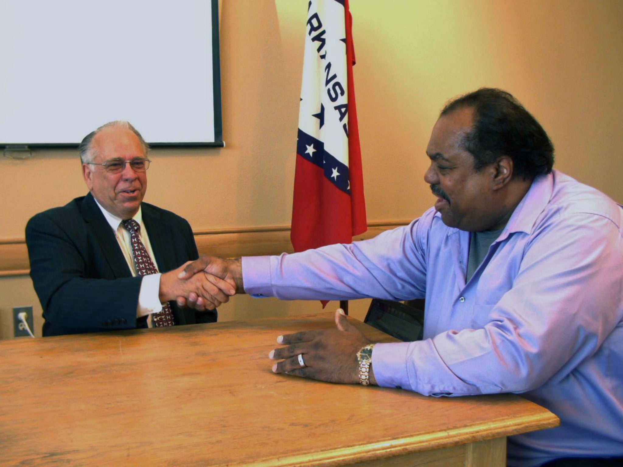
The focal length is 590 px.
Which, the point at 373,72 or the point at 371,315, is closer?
the point at 371,315

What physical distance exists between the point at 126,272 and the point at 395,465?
4.30ft

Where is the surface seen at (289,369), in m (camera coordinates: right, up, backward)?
(-0.05, -0.32, -1.39)

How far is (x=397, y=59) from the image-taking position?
364 cm

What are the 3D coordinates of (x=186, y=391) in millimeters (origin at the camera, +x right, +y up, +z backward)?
(-275, -347, -1290)

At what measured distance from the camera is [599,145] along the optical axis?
14.0 ft

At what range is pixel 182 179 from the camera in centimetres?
318

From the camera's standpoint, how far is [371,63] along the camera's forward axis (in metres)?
3.58

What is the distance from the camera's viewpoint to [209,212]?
3268 millimetres

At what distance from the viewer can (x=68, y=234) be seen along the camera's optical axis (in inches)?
79.0

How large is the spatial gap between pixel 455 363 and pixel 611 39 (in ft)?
12.6

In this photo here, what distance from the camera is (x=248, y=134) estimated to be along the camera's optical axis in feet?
10.9

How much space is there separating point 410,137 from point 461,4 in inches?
36.8

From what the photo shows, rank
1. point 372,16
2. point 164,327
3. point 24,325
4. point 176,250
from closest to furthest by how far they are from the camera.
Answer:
point 164,327 < point 176,250 < point 24,325 < point 372,16

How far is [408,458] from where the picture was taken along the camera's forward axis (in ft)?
3.61

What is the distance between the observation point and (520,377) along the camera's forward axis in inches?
48.9

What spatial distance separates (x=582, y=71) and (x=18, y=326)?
3.93m

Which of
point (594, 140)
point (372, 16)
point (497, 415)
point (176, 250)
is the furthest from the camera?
point (594, 140)

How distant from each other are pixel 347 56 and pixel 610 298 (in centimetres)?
209

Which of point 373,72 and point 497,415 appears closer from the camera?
point 497,415

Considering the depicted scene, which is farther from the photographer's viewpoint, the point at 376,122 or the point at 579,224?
the point at 376,122

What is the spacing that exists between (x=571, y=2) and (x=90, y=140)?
343 cm

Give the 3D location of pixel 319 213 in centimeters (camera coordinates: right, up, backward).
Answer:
(5, 11, -319)
